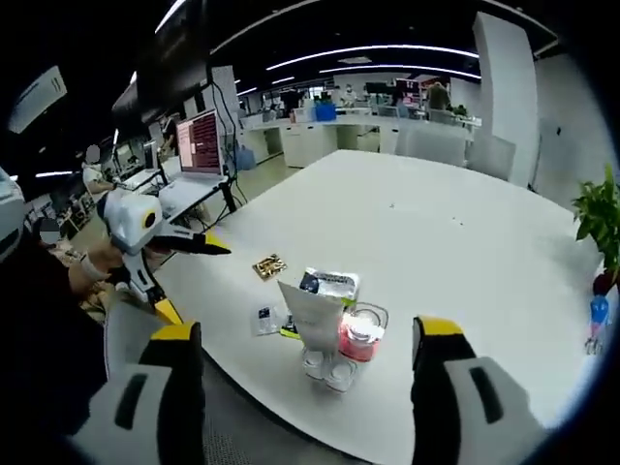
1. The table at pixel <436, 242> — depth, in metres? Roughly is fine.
0.42 m
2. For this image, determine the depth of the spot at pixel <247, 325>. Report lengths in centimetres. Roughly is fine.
33 cm
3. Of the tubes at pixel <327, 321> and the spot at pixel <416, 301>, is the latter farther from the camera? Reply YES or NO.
YES
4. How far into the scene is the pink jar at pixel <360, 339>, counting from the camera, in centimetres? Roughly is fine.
16 cm
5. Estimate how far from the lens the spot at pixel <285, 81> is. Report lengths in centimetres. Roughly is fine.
426 cm
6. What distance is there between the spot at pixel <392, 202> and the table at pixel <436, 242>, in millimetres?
212 mm
